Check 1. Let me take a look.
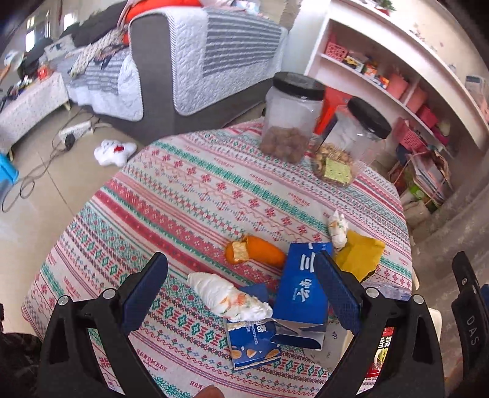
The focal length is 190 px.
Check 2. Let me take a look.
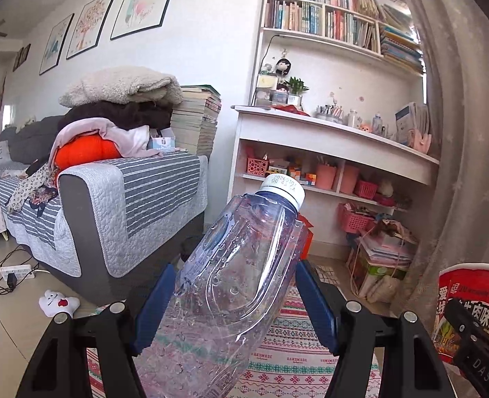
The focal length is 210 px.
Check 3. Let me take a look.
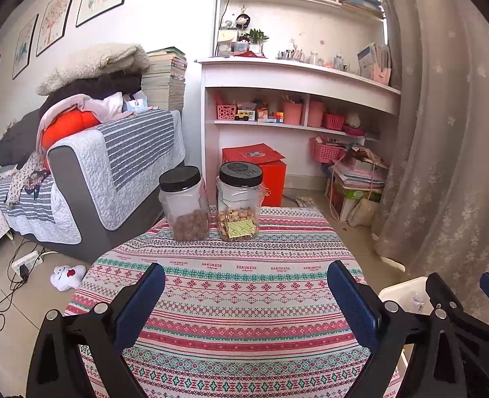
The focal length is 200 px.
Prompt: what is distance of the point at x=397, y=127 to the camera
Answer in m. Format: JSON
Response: {"estimate_m": 0.765}

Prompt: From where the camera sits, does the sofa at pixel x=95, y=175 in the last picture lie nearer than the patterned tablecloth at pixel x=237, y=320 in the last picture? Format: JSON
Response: {"estimate": false}

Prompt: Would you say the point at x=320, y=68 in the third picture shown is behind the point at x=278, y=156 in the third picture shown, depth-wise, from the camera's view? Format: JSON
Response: {"estimate": false}

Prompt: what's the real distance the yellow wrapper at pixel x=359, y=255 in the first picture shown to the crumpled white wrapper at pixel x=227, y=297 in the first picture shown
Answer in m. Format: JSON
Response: {"estimate_m": 0.194}

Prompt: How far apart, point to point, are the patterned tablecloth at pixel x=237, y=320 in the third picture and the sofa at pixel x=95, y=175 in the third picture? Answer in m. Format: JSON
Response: {"estimate_m": 0.515}

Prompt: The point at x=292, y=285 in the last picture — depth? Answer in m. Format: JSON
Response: {"estimate_m": 0.364}

